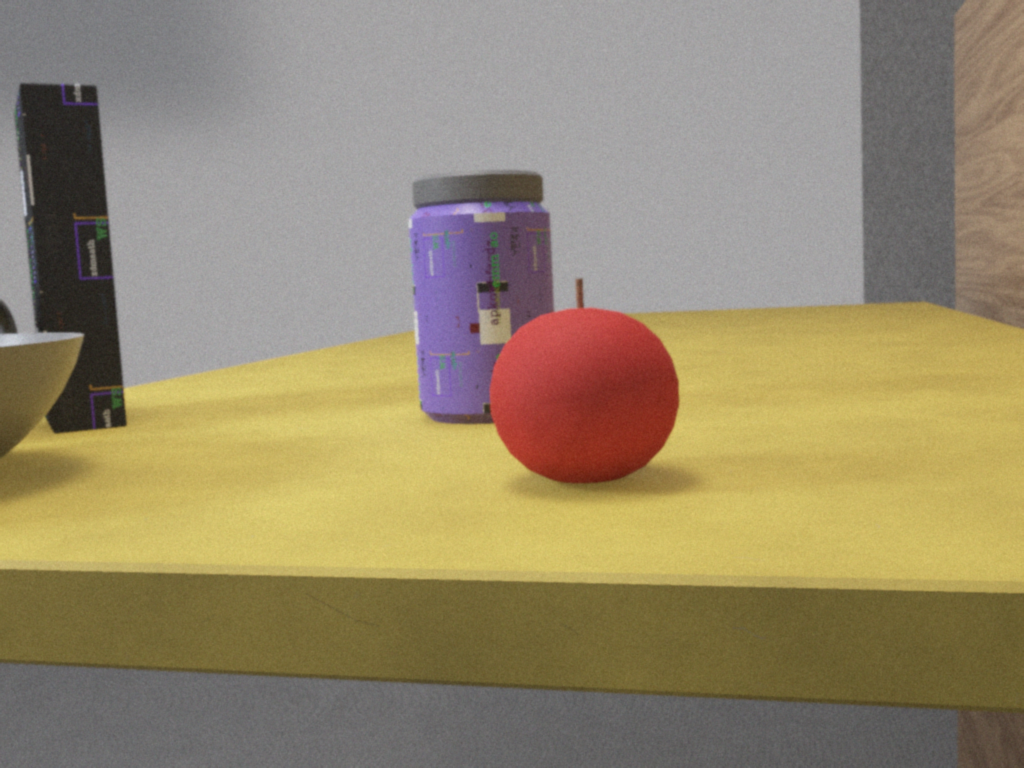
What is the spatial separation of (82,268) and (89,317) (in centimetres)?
2.6

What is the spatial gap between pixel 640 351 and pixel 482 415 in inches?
7.07

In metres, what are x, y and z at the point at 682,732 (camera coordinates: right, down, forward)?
(0.334, 0.683, 2.060)

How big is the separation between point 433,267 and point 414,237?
0.021 meters

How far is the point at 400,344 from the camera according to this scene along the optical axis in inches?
45.01

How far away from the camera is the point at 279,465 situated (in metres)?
0.422

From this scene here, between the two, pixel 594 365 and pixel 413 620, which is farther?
pixel 594 365

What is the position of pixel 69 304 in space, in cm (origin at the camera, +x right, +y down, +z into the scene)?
(-23.1, -4.1, 54.8)

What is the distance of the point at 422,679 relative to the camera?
0.264m

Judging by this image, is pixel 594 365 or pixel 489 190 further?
pixel 489 190

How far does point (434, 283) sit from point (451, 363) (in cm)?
3.9

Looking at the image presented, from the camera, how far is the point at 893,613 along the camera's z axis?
0.770ft

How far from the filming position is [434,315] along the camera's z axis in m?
0.506

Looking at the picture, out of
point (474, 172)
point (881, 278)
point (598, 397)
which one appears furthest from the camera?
point (881, 278)

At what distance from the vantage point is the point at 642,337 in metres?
0.340

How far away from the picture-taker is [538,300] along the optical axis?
1.671 ft

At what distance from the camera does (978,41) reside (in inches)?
51.96
